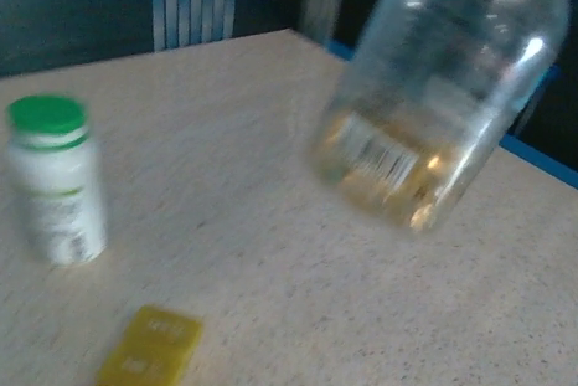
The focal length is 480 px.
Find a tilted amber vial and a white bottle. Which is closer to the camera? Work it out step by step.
Tilted amber vial: at (447, 93), depth ~ 12.6 cm
White bottle: at (56, 181), depth ~ 28.1 cm
Depths: 12.6 < 28.1
Closer to the camera: tilted amber vial
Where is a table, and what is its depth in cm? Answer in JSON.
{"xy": [372, 355], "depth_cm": 33.2}
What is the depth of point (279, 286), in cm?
36.0
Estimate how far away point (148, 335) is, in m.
0.277
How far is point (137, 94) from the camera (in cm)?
51.4
